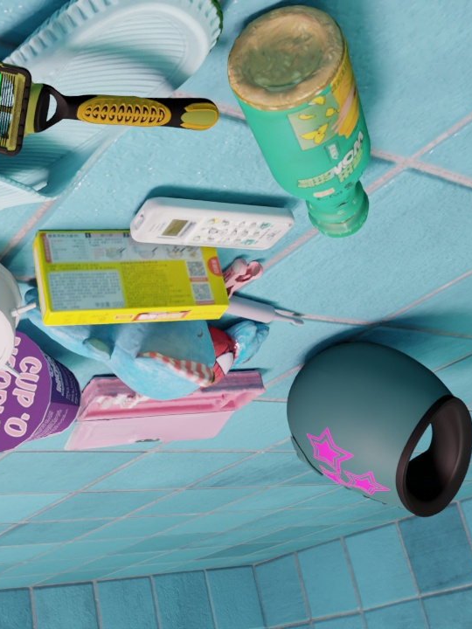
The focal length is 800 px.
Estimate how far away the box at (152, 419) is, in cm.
105.4
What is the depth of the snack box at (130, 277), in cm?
65.1
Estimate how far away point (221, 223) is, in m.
0.634
